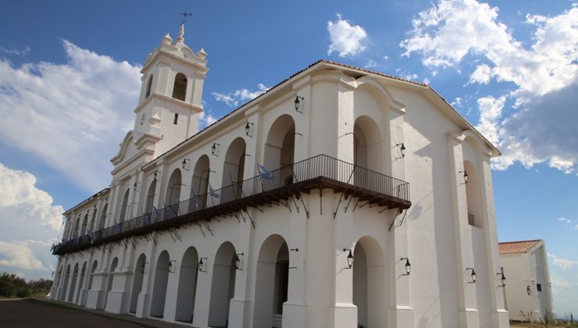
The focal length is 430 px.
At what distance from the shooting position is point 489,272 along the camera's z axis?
61.1 feet

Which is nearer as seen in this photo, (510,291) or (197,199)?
(197,199)

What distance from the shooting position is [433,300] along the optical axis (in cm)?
1582

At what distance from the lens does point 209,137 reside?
20.3m

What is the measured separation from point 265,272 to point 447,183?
29.2 feet

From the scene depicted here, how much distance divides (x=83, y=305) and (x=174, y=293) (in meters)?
14.3

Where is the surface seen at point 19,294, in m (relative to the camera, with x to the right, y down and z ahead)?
(-27.08, 13.09, 43.75)

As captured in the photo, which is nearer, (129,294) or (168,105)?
(129,294)

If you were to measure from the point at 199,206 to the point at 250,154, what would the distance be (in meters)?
5.44

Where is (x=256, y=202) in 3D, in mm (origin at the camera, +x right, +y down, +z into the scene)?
(-1095, 1306, 14680)

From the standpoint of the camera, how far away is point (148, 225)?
22.1 metres

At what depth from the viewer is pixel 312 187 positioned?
12703 millimetres

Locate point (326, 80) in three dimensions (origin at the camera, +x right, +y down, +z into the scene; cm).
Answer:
(122, -274, 1432)

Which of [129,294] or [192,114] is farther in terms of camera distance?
[192,114]

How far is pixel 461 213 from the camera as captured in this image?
1803 cm

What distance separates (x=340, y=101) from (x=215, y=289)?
870 cm

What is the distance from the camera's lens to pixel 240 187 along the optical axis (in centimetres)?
1759

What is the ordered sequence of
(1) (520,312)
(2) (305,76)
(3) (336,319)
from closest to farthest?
(3) (336,319) < (2) (305,76) < (1) (520,312)

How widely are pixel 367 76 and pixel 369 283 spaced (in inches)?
283

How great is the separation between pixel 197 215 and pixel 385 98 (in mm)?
8880

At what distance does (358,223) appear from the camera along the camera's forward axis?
13.9 m

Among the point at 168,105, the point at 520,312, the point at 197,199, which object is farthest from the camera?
the point at 168,105

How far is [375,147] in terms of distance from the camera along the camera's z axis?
16.2 metres
